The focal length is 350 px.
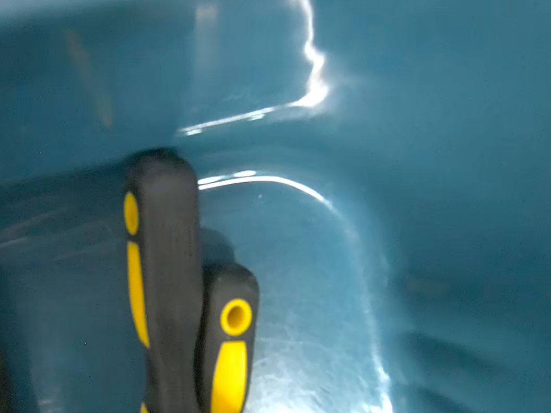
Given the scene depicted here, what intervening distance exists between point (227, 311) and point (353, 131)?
0.151 feet

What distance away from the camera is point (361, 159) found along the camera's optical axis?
88 mm

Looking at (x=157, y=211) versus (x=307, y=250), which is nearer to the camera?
(x=157, y=211)

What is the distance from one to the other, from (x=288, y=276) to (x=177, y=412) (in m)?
0.044

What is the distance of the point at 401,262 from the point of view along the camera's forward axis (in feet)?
0.329

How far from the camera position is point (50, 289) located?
0.078 metres

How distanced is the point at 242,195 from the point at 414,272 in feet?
0.156

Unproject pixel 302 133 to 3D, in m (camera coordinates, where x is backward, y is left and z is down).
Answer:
(-0.085, -0.005, -0.015)

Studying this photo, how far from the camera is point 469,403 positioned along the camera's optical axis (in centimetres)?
9.5

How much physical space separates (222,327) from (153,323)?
0.016 meters

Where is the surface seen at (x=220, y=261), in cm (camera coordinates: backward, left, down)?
(-9.1, 1.5, 1.4)

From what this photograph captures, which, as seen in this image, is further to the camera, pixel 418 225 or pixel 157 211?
pixel 418 225

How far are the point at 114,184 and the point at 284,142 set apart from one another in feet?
0.139

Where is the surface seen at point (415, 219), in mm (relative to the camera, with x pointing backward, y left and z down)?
(-91, -31, 4)

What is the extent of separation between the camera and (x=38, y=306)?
0.077 meters

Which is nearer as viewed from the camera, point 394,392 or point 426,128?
point 426,128

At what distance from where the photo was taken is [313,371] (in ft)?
0.334

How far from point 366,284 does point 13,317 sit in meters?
0.096

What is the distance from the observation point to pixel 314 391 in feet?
0.334

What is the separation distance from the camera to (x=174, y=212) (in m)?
0.071

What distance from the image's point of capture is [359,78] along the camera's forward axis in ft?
0.228
